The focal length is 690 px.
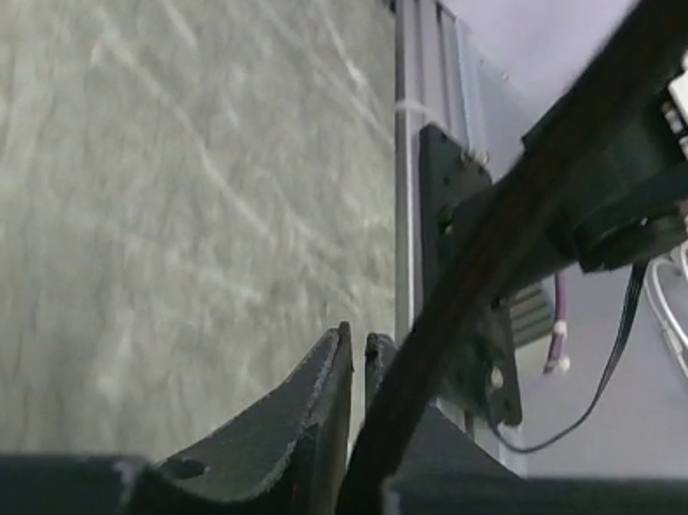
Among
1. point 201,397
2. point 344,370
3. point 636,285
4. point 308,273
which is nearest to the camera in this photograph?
point 344,370

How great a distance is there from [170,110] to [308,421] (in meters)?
0.228

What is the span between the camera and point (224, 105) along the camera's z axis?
323 millimetres

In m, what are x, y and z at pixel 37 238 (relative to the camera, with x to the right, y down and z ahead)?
(-0.098, -0.006, 0.223)

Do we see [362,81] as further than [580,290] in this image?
No

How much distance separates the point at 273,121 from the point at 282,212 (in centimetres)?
5.5

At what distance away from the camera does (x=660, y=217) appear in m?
0.306

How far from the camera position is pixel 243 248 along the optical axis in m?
0.289

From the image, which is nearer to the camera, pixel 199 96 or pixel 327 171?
pixel 199 96

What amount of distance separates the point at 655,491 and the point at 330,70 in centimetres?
39.9

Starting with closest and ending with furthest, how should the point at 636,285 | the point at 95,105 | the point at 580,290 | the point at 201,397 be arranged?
1. the point at 201,397
2. the point at 95,105
3. the point at 636,285
4. the point at 580,290

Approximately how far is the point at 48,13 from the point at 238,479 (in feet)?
0.829

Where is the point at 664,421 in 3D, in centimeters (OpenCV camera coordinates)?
(26.4, 13.5, 54.4)

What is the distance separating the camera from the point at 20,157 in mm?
232

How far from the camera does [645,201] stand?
0.989 feet

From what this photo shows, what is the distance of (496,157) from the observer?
52.7cm

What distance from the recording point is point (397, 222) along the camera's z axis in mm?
387

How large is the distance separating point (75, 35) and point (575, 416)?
0.355 m

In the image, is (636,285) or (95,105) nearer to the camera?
(95,105)

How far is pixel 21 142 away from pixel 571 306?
403 millimetres

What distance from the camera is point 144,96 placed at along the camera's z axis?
28.7 cm

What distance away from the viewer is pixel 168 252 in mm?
259

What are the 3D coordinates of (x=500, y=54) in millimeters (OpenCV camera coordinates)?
(147, -190, 634)
